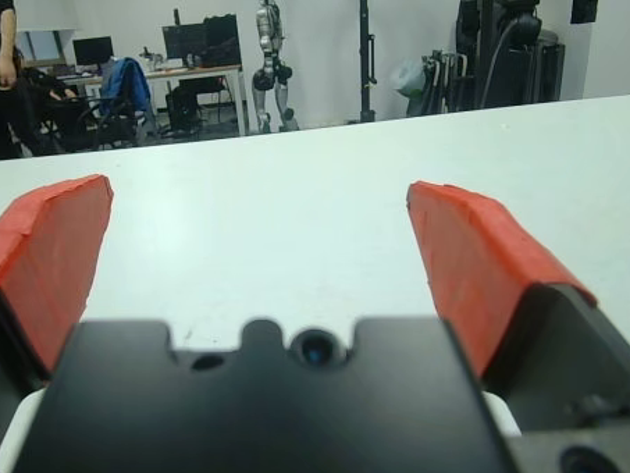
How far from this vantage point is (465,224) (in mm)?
101

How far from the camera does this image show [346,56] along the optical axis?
2491 millimetres

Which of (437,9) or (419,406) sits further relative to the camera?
(437,9)

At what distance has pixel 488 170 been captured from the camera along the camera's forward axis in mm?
430

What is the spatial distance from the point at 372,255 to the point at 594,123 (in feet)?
1.30

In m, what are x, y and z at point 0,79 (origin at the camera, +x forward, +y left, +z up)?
(1.785, 1.475, 0.739)

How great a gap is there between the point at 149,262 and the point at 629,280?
310 millimetres

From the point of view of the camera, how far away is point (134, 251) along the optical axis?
13.22 inches

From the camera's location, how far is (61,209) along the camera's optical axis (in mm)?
96

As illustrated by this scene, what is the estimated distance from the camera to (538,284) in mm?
80

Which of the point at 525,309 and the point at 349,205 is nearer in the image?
the point at 525,309

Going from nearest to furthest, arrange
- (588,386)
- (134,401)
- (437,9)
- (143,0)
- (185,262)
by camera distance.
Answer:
(134,401) < (588,386) < (185,262) < (437,9) < (143,0)

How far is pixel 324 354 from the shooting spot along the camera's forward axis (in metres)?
0.06

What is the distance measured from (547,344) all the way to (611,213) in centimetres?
30.4

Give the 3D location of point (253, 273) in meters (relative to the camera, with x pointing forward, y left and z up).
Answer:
(0.292, 0.043, -0.026)

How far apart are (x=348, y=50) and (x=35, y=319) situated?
2646 millimetres

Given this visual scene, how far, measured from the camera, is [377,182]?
1.406ft

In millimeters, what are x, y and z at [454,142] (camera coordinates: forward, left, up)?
(519, -163, 112)

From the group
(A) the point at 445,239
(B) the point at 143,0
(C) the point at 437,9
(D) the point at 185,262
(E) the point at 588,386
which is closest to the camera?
(E) the point at 588,386

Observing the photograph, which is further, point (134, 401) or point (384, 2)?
point (384, 2)

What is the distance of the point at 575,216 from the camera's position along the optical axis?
13.02 inches

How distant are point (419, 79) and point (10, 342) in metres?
2.35
